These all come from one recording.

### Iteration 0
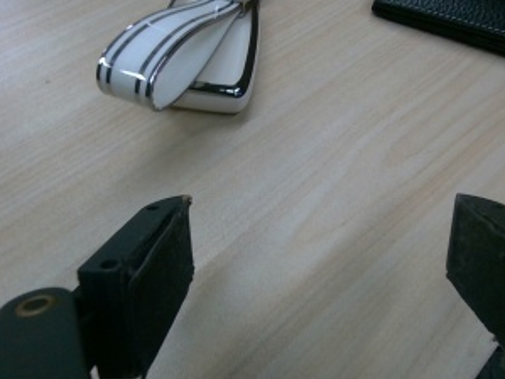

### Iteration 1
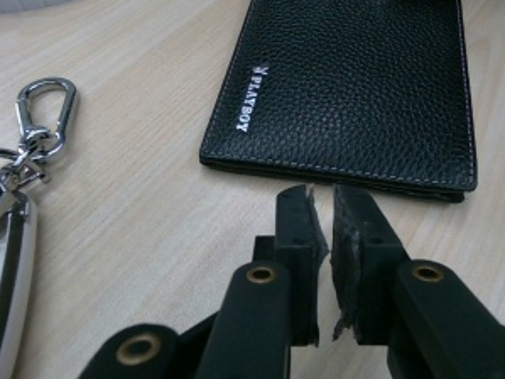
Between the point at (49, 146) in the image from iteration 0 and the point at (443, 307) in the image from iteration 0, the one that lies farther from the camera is the point at (49, 146) in the image from iteration 0.
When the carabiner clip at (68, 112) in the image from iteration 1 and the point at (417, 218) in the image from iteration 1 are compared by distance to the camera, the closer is the point at (417, 218) in the image from iteration 1.

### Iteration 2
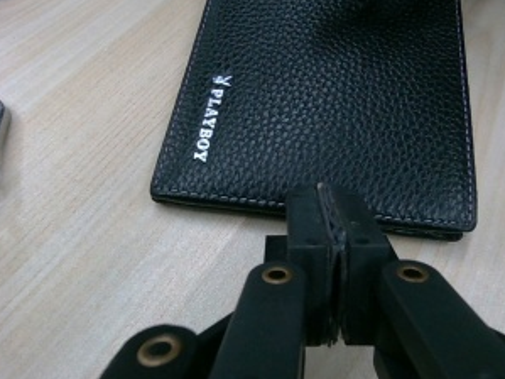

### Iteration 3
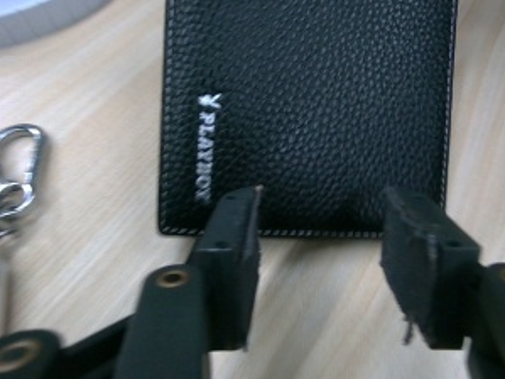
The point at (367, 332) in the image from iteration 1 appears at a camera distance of 7.2 cm.
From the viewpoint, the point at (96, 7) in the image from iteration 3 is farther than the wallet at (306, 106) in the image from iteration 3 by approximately 7.8 cm.
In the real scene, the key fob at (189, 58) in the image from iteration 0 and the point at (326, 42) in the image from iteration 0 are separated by 7.6 cm, point to point.
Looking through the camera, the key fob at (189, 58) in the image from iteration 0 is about 12.3 cm away.
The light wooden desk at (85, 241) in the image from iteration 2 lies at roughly 11.7 cm from the camera.
